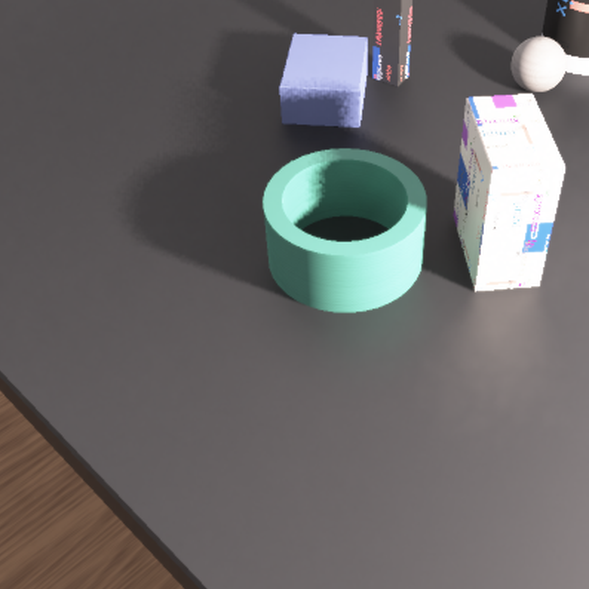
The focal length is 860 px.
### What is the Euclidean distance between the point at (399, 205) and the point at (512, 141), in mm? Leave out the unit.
92

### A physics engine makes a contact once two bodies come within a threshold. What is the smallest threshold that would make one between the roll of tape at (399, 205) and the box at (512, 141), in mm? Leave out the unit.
27

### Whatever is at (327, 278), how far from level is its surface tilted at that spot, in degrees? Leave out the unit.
90

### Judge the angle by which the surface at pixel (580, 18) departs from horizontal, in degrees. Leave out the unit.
90

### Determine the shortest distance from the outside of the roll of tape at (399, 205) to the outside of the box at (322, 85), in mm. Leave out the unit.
88

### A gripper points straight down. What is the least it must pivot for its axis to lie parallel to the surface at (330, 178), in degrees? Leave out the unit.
0

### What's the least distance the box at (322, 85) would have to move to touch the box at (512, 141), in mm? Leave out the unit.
117

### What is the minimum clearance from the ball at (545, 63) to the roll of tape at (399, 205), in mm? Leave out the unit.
174

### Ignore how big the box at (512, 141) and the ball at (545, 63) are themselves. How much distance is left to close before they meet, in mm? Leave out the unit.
134

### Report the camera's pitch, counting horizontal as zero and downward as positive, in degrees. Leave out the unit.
47

